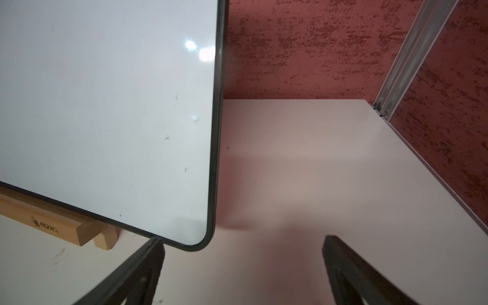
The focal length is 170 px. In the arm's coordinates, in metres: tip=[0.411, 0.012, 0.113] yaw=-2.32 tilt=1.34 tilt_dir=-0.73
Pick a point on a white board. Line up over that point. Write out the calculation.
White board: pixel (105, 105)
Going straight down, the gripper lands at: (248, 297)
Error right in the picture ≈ -0.104 m
Error up in the picture ≈ 0.081 m
Picture right, in the arm's axes = (cos(yaw), sin(yaw)) = (cos(-2.32), sin(-2.32)) = (-0.681, -0.732)
Picture up, in the arm's axes = (-sin(yaw), cos(yaw)) = (0.732, -0.681)
Move = error right × picture right + error up × picture up = -0.104 × (-0.681, -0.732) + 0.081 × (0.732, -0.681) = (0.130, 0.021) m
Target = tip + move = (0.411, 0.012) + (0.130, 0.021) = (0.541, 0.033) m
Length of the move = √(0.130² + 0.021²) = 0.132 m
Already lined up (within 0.02 m)? 0.132 ≥ 0.02, so no
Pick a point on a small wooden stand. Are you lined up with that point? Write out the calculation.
Small wooden stand: pixel (52, 224)
Going straight down, the gripper lands at: (248, 297)
Error right in the picture ≈ -0.178 m
Error up in the picture ≈ 0.038 m
Picture right, in the arm's axes = (cos(yaw), sin(yaw)) = (cos(-2.32), sin(-2.32)) = (-0.681, -0.732)
Picture up, in the arm's axes = (-sin(yaw), cos(yaw)) = (0.732, -0.681)
Move = error right × picture right + error up × picture up = -0.178 × (-0.681, -0.732) + 0.038 × (0.732, -0.681) = (0.149, 0.104) m
Target = tip + move = (0.411, 0.012) + (0.149, 0.104) = (0.560, 0.116) m
Length of the move = √(0.149² + 0.104²) = 0.182 m
Lined up (within 0.02 m)? 0.182 ≥ 0.02, so no
